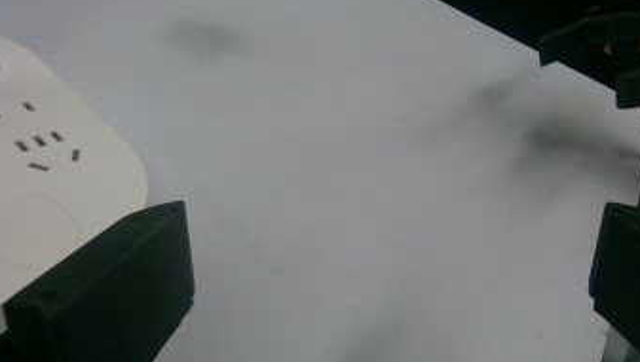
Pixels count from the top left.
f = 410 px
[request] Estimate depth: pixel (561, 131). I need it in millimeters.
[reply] Its depth is about 380 mm.
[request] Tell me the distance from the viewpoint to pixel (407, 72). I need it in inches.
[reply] The depth is 15.2 in.
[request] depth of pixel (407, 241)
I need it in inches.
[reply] Approximately 9.1 in.
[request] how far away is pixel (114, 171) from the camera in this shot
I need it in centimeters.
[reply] It's 17.7 cm away.
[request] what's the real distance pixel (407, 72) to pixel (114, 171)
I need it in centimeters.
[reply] Best guess: 28.5 cm.
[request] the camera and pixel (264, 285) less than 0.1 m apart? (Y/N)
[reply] N
